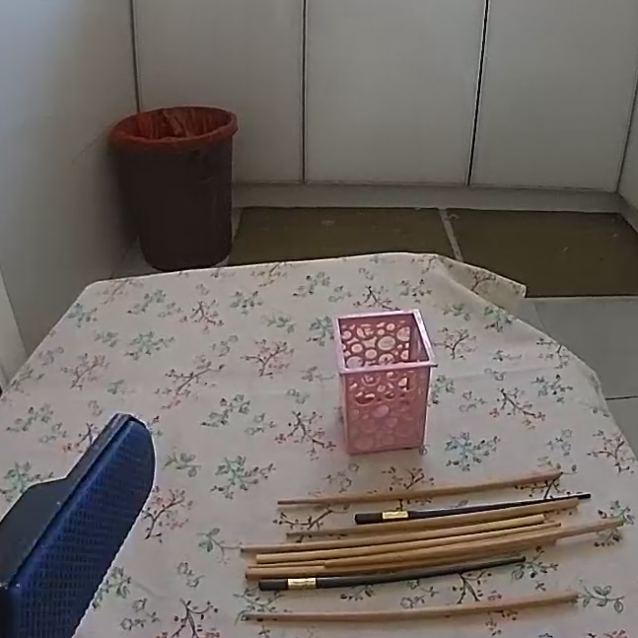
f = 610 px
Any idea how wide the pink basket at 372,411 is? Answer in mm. My estimate is 71 mm.
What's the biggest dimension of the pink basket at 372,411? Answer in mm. Roughly 121 mm at its longest.
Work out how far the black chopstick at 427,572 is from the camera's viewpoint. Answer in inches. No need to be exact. Close to 16 in.
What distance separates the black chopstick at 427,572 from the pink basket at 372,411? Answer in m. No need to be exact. I get 0.14 m.
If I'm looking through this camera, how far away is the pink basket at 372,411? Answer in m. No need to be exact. About 0.49 m.
